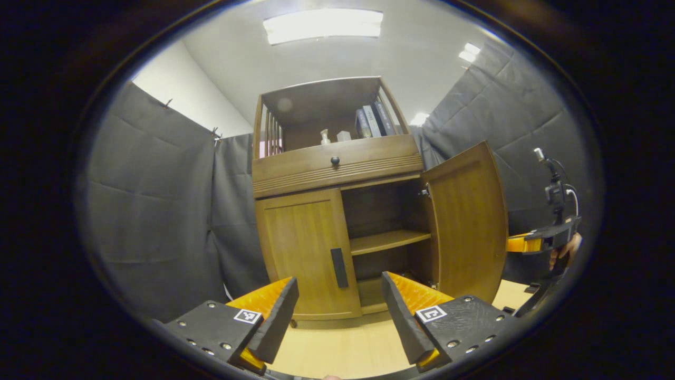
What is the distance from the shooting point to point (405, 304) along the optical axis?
3.12 inches

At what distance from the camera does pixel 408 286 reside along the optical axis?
104 mm

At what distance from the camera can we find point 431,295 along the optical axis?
8.2 centimetres

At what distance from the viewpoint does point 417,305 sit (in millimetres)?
75

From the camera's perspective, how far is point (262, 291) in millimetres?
100
